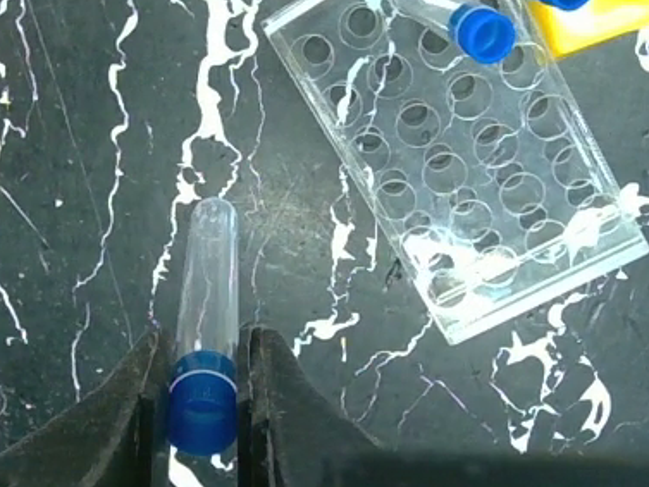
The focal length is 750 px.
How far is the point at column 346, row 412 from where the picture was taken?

About 328 millimetres.

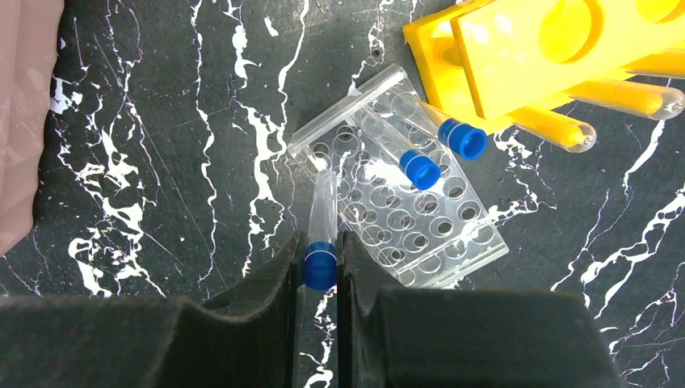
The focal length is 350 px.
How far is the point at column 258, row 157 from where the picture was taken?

About 231 millimetres.

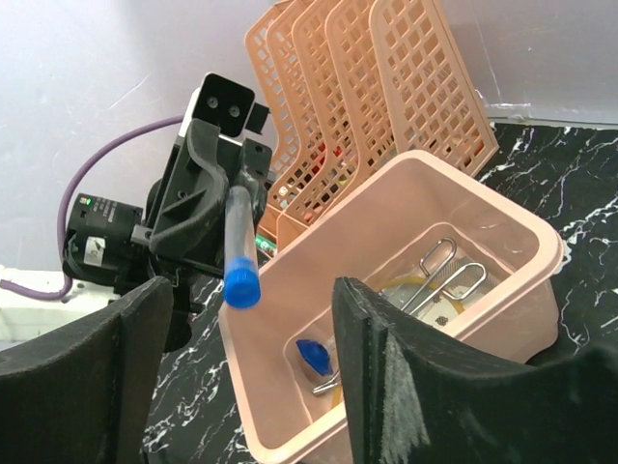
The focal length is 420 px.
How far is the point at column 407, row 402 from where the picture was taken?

About 73 millimetres.

